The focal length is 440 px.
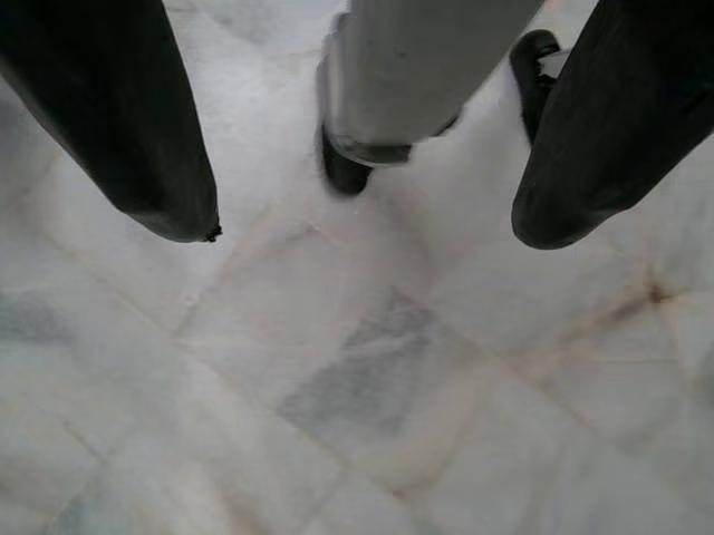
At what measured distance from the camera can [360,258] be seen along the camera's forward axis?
630mm

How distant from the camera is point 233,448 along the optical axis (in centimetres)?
63.0

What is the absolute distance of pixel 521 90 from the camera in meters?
0.622

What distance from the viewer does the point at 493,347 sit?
64.8 cm

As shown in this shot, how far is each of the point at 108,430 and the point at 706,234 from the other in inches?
36.53

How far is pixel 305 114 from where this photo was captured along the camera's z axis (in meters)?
0.611

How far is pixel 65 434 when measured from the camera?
2.028ft

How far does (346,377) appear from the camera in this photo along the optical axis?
2.084 feet

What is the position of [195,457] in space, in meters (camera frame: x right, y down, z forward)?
(-0.227, 0.258, 0.628)

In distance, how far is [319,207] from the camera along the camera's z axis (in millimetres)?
621

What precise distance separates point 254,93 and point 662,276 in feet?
2.151

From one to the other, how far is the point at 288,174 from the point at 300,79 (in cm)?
13.2

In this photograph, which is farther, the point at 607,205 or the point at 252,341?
the point at 252,341

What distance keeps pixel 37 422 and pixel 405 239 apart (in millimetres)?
578

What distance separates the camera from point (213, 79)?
60.6 cm

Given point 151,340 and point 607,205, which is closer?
point 607,205

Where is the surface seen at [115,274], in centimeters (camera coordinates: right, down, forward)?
(-33.3, -0.3, 61.3)

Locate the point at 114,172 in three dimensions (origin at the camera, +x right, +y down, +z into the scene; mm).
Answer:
(-36, -16, 67)

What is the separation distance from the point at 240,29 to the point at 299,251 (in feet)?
1.030

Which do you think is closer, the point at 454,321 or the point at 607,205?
the point at 607,205

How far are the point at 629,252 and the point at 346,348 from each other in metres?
0.448
